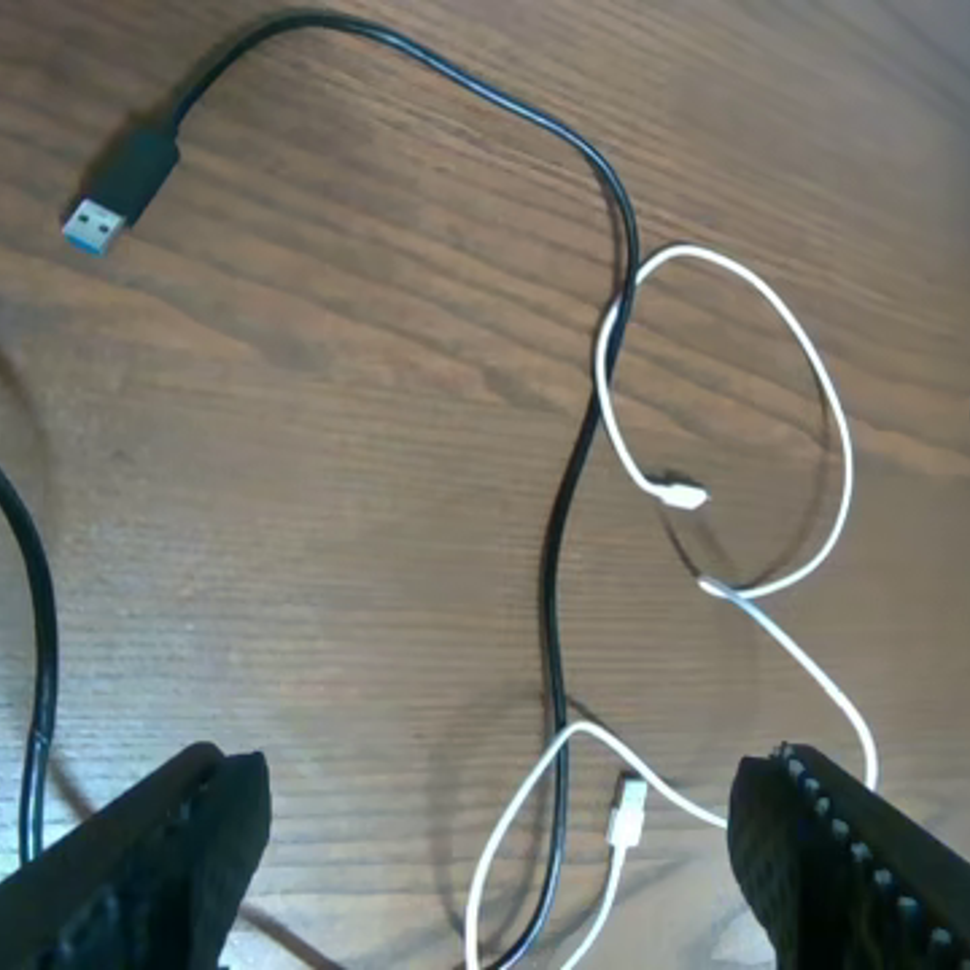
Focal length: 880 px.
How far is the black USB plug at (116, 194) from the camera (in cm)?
26.5
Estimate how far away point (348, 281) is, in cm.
29.0
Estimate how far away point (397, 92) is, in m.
0.297
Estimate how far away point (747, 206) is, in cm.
38.6
